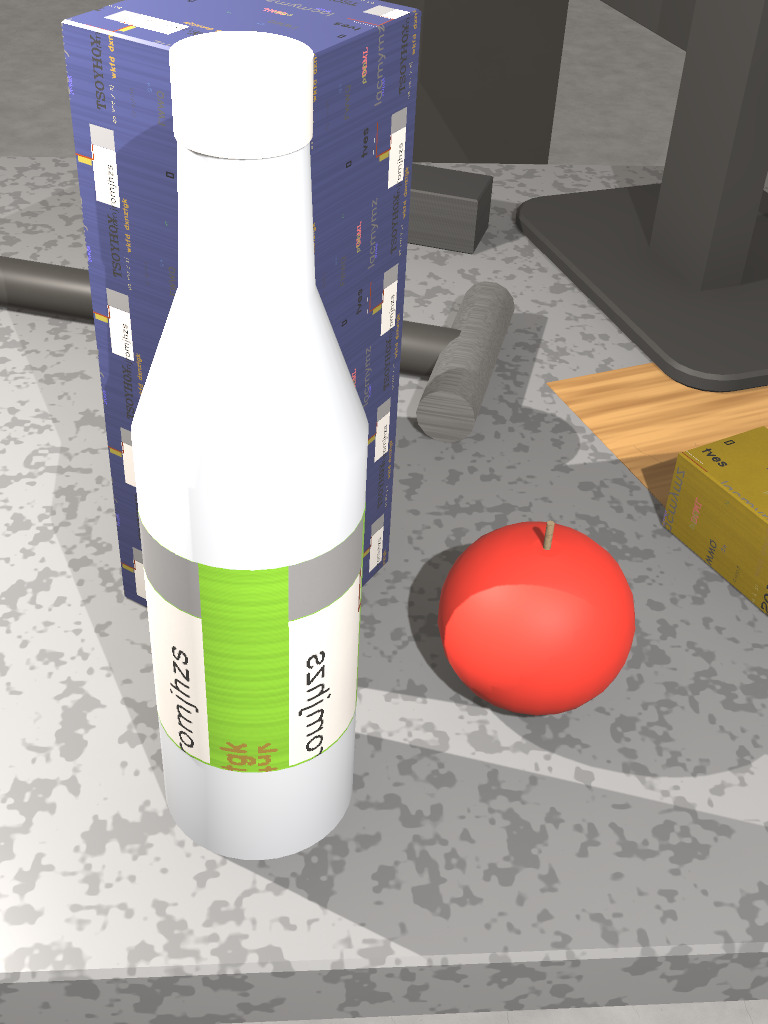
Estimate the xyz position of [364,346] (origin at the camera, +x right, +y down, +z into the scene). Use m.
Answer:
(-0.006, -0.054, 0.407)

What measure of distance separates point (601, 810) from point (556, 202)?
454mm

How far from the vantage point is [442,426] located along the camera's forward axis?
55.4 cm

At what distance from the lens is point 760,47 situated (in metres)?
0.589

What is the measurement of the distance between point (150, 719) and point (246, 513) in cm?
14.9

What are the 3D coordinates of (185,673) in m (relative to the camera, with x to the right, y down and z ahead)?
(-0.054, 0.044, 0.334)

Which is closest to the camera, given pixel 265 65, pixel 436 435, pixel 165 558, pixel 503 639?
pixel 265 65

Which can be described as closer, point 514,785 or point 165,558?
point 165,558

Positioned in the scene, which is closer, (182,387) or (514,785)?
(182,387)

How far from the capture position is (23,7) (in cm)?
343.5

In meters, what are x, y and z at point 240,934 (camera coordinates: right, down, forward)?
(-0.041, 0.121, 0.355)

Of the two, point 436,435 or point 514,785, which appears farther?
point 436,435

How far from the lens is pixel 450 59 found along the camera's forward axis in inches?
64.41

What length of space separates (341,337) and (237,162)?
0.135 metres

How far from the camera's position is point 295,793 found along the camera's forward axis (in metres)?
0.361

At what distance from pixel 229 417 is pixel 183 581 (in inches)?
1.98

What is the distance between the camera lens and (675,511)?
50.5 cm

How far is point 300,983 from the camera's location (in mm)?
353

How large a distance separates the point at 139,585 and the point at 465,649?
13.0 centimetres

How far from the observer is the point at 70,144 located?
8.752 feet

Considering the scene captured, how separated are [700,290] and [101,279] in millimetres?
385

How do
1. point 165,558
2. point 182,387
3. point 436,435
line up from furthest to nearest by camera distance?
point 436,435, point 165,558, point 182,387

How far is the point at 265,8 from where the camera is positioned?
0.355 meters
